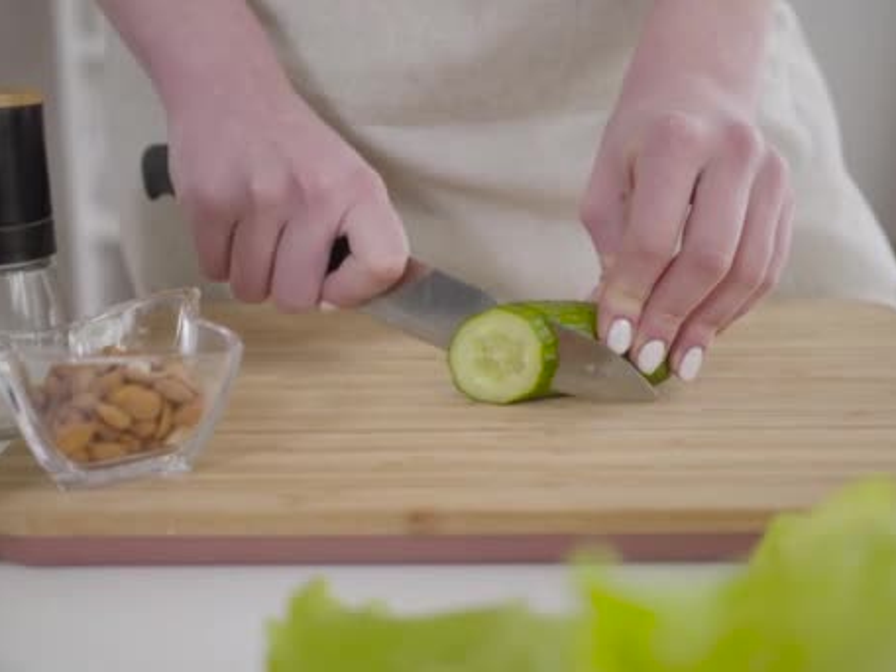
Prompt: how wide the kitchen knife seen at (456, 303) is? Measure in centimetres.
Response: about 3.5 cm

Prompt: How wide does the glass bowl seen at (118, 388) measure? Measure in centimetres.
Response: about 10.4 cm

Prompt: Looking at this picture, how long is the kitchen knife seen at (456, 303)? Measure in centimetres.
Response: about 29.9 cm

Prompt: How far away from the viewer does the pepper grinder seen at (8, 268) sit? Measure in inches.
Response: about 37.5 in

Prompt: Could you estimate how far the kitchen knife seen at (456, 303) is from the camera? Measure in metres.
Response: about 1.031 m

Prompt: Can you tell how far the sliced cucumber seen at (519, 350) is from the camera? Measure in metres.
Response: about 0.966 m

